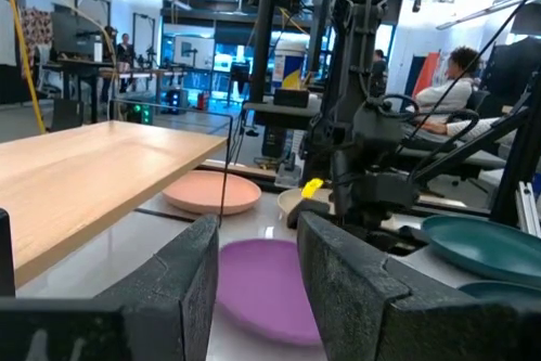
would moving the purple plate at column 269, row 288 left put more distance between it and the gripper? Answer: No.
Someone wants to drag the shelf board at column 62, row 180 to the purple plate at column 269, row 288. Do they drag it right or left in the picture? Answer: Right.
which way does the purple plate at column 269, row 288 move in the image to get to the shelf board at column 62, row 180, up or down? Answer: Up.
